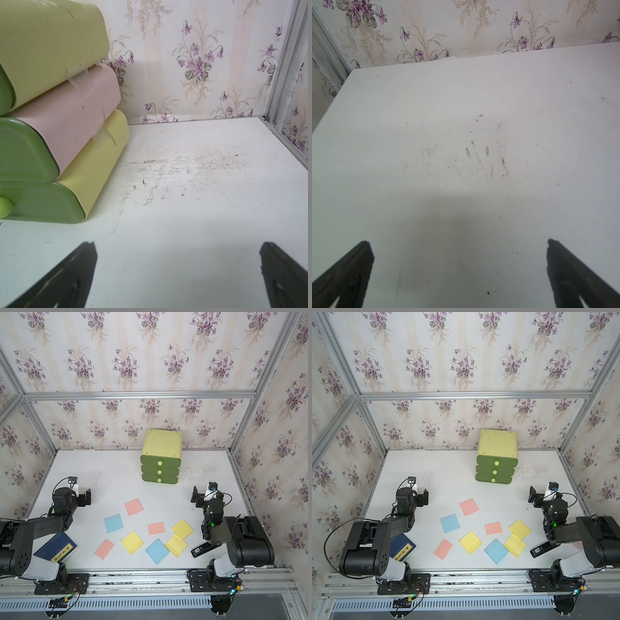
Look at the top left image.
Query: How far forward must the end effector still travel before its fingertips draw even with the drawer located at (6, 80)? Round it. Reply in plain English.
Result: Roughly 8cm.
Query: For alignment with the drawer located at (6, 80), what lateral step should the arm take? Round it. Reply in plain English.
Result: 13cm left, roughly.
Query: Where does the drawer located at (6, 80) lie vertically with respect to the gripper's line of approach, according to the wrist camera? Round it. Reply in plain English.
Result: Roughly 8cm up.
